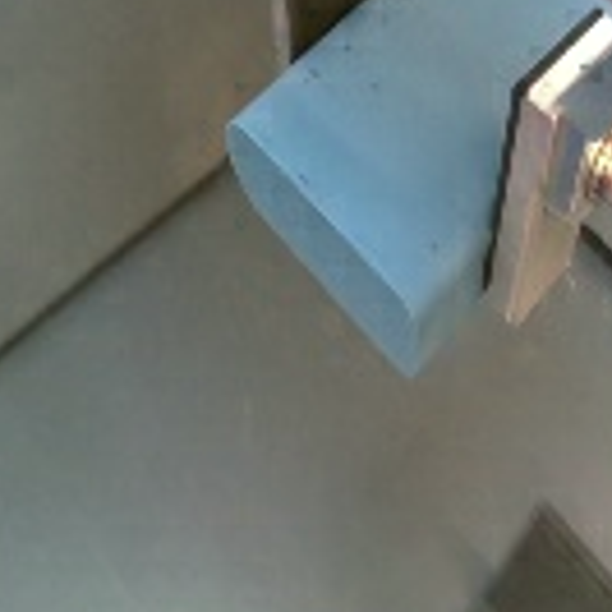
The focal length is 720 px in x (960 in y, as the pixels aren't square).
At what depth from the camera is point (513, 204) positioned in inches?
4.81

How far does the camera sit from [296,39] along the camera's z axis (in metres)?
0.158

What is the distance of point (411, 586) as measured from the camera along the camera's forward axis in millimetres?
296

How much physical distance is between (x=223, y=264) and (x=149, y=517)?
100 mm

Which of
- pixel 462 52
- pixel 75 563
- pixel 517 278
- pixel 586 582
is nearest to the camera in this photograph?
pixel 517 278

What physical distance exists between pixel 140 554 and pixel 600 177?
243mm

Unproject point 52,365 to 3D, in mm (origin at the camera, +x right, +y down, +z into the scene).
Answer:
(-114, 20, 338)

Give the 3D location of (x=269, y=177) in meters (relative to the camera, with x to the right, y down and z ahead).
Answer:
(-0.007, -0.020, 0.147)

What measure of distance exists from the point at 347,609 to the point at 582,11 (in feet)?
0.668

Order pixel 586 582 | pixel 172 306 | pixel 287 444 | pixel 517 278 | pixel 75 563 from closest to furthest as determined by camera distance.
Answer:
pixel 517 278 < pixel 586 582 < pixel 75 563 < pixel 287 444 < pixel 172 306

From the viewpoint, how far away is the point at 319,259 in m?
0.146

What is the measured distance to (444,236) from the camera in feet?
0.432

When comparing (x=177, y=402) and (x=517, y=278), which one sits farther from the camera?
(x=177, y=402)

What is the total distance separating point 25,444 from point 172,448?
6.3cm

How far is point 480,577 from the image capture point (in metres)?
0.297

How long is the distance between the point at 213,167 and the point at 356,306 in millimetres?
247

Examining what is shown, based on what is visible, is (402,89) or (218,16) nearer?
(402,89)

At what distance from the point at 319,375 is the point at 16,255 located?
0.142 m

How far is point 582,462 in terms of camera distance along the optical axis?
31.7cm

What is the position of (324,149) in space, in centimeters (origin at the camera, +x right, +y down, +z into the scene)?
(0.4, -2.3, 14.2)

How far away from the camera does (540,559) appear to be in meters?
0.272

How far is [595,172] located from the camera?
0.107 metres

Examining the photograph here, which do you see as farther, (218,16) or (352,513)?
(218,16)
